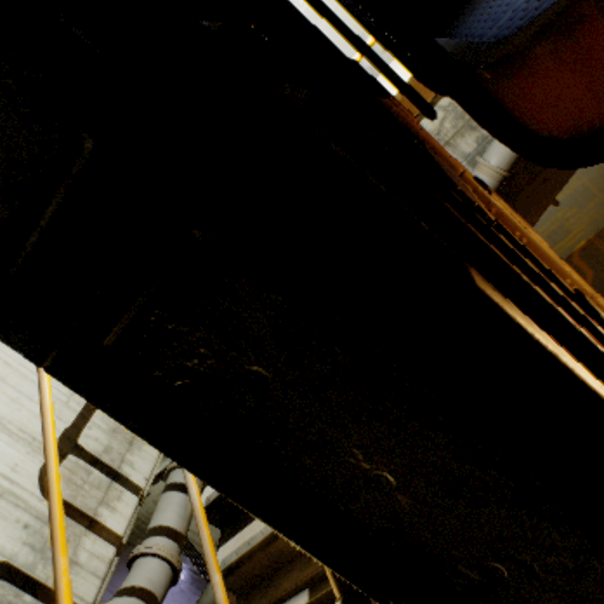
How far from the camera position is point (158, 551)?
246 inches

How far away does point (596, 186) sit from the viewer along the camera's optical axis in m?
10.1

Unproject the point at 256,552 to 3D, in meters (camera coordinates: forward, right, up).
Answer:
(3.44, -0.30, -1.60)

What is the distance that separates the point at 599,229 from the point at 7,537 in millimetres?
10394

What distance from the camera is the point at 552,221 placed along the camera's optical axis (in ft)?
34.0

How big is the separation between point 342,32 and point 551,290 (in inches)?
34.1

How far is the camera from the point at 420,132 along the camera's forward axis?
10.1 ft

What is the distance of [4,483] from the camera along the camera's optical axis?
6151mm

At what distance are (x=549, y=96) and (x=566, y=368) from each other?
57 cm

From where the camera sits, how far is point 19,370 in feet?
24.4

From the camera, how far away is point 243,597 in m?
3.58

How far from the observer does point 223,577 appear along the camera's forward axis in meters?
3.56

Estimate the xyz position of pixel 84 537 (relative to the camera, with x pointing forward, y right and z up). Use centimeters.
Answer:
(639, -265, -285)

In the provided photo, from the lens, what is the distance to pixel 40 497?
6.35m

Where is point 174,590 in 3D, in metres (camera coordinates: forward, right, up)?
(15.61, -3.77, -8.48)
